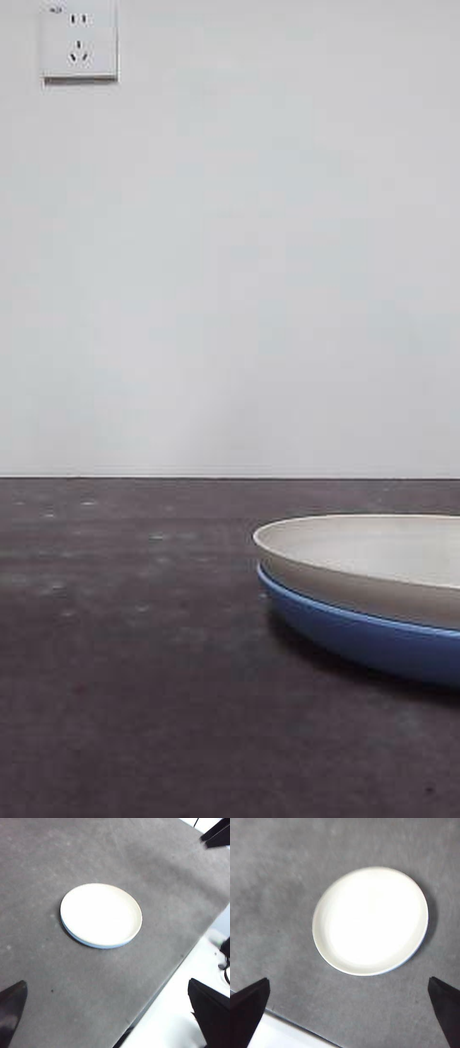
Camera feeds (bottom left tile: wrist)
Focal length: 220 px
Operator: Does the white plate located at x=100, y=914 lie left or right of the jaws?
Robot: Going by the photo, left.
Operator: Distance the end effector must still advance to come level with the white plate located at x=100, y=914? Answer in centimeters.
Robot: 43.6 cm or so.
